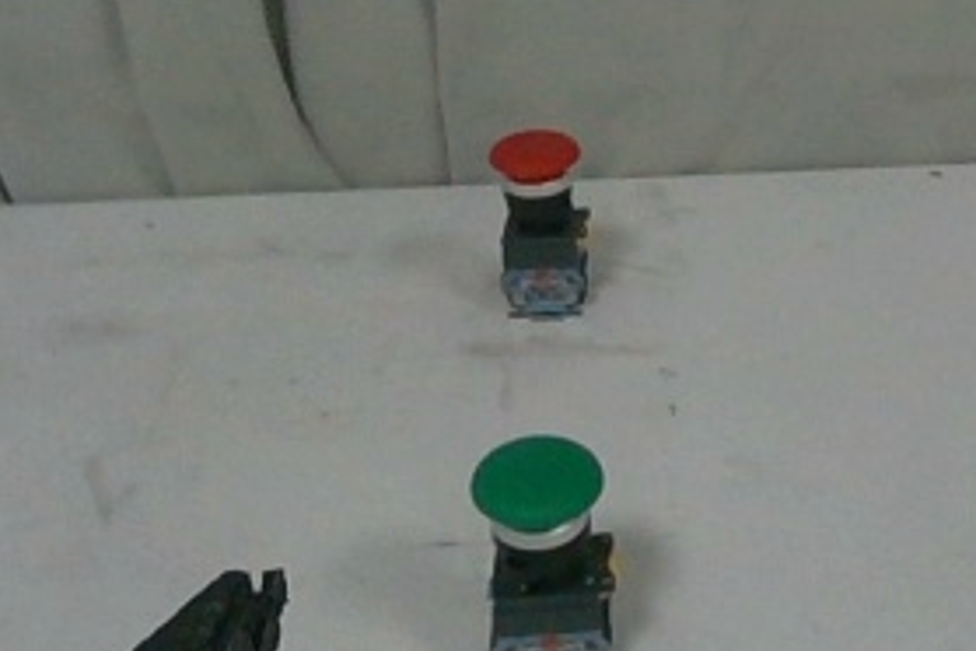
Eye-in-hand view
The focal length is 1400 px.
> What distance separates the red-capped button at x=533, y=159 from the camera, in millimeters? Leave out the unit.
582
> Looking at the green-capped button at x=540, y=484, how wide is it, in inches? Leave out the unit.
1.4
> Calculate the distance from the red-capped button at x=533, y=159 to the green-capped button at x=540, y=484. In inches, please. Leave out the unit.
8.1
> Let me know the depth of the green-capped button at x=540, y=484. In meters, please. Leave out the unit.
0.407
